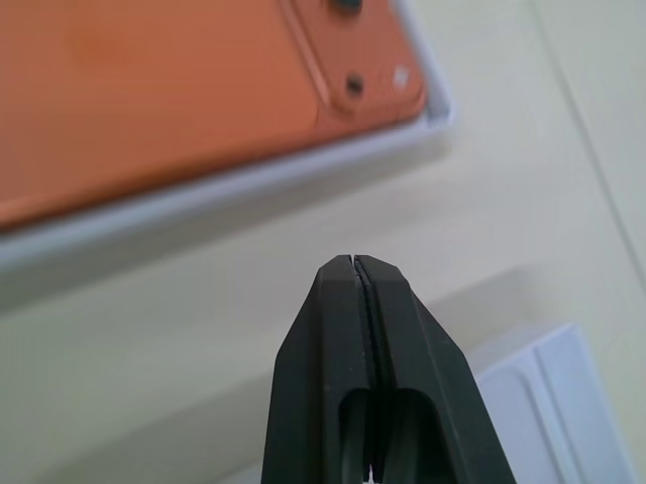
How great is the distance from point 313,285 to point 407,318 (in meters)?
0.021

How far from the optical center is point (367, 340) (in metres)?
0.069

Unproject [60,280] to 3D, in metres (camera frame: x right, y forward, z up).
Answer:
(-0.077, 0.118, -0.012)

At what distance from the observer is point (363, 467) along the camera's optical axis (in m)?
0.063

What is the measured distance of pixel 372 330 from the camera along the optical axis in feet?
0.228

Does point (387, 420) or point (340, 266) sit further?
point (340, 266)

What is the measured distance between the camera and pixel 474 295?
0.174 m

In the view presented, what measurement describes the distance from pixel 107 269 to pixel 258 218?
0.169ft

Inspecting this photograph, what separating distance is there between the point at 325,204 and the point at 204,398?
8.0cm

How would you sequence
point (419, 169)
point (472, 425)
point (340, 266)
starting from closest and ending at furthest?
1. point (472, 425)
2. point (340, 266)
3. point (419, 169)

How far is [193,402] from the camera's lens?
12.3 centimetres

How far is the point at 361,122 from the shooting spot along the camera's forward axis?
153 mm

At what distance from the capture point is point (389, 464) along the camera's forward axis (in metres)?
0.064

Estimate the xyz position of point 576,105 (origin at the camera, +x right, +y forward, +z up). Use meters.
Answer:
(0.156, 0.237, 0.082)

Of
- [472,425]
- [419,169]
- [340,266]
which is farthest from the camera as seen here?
[419,169]

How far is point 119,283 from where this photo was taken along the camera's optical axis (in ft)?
0.406

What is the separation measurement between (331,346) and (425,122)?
139 mm

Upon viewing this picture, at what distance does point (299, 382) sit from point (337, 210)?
0.099 meters

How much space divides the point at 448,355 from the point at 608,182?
230mm

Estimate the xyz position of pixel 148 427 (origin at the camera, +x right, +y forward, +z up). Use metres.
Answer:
(-0.051, 0.118, -0.056)

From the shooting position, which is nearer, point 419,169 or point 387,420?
point 387,420

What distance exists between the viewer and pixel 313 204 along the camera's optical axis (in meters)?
0.152
